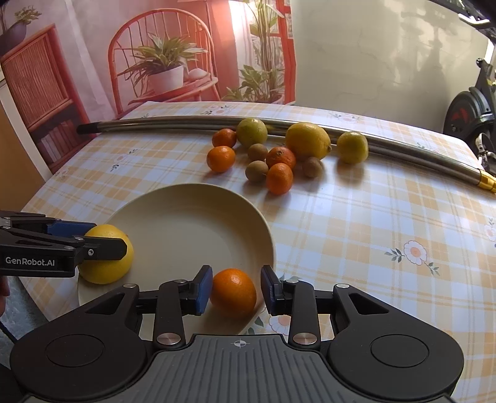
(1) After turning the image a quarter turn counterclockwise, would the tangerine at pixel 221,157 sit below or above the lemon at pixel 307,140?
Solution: below
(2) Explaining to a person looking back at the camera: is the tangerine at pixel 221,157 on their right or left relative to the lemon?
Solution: right
